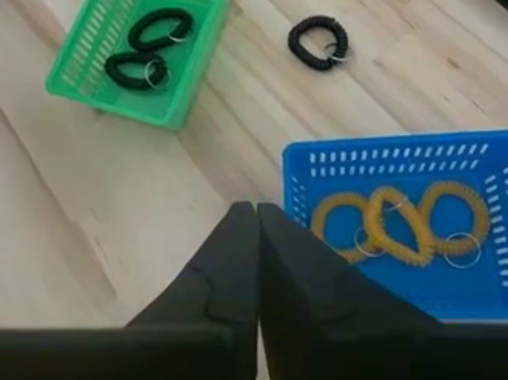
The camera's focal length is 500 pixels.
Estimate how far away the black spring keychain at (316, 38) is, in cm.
44.6
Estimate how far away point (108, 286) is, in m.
0.395
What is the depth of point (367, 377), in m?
0.049
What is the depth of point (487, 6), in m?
0.406
